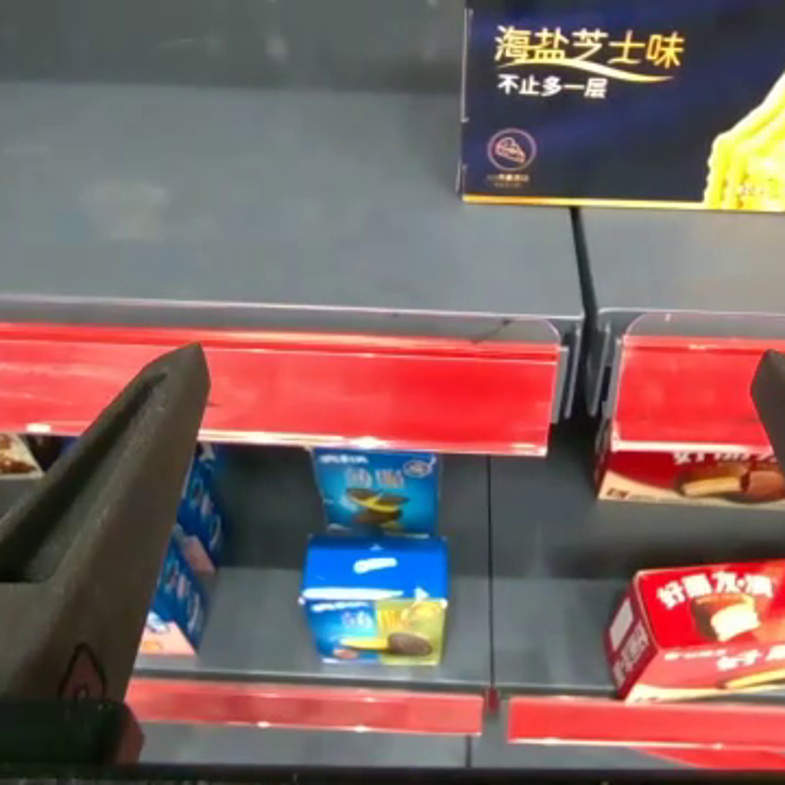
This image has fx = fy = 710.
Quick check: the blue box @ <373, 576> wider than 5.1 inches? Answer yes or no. No
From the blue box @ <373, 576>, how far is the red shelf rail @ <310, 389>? ~10.4 inches
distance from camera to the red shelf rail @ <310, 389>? ~9.4 inches
